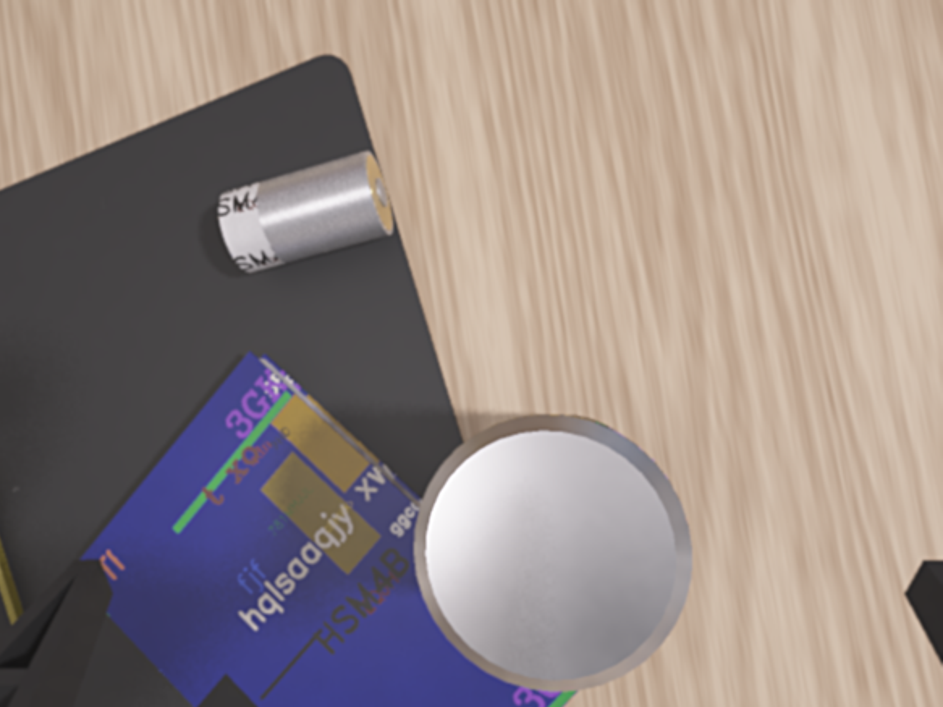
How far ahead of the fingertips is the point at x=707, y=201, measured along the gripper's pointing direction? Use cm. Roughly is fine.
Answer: Approx. 21cm.
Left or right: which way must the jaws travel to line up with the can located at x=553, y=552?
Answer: Right.
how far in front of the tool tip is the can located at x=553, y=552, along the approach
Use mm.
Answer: Approx. 57mm.
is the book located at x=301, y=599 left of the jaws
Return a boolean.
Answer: True
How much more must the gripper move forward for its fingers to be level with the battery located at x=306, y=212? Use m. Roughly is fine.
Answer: Approx. 0.21m.
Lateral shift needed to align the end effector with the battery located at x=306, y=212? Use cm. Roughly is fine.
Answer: Left by 6cm.
